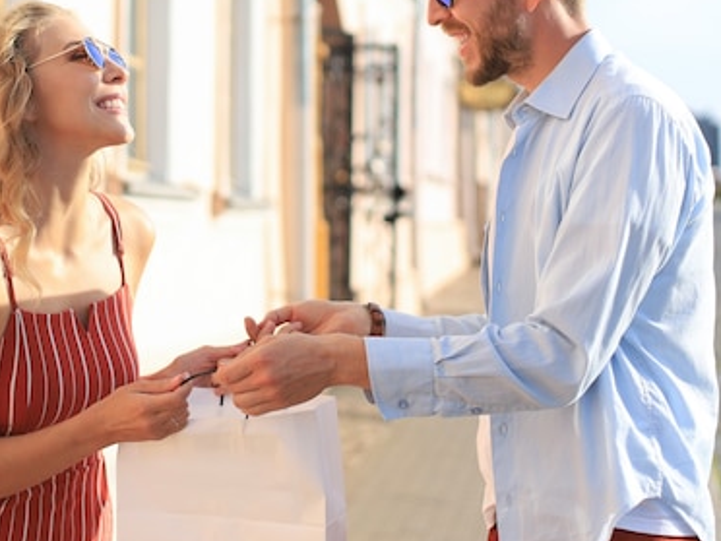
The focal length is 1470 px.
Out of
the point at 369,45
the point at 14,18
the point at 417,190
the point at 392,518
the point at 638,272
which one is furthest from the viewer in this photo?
the point at 417,190

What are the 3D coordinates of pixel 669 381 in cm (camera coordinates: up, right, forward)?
(-18, 51, 245)

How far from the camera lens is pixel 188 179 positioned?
8.79 metres

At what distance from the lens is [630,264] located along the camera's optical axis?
7.65 ft

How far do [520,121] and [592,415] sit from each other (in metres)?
0.56

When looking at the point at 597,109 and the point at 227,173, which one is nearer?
the point at 597,109

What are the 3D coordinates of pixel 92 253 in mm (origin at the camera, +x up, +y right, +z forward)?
(34, -528, 2876)

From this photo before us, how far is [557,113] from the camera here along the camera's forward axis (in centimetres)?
252

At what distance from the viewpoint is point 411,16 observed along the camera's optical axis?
1986 cm

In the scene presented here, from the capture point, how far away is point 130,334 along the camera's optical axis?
9.62 ft

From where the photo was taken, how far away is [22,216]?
8.69ft

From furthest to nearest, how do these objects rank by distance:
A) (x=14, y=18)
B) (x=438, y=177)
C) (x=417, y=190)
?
(x=438, y=177) → (x=417, y=190) → (x=14, y=18)

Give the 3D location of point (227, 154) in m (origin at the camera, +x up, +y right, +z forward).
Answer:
(0.78, -0.89, 9.81)

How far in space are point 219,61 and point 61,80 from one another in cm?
683

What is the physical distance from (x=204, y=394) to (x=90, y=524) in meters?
0.38

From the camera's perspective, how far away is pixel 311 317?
2.99 m

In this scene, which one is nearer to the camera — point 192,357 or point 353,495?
point 192,357

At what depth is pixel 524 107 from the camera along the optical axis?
8.59ft

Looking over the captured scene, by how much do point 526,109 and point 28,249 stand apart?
0.93 metres

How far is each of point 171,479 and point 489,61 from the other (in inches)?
37.3

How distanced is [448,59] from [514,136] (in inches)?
890

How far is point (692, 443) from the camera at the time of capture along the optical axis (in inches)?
97.4

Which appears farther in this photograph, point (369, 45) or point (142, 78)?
point (369, 45)
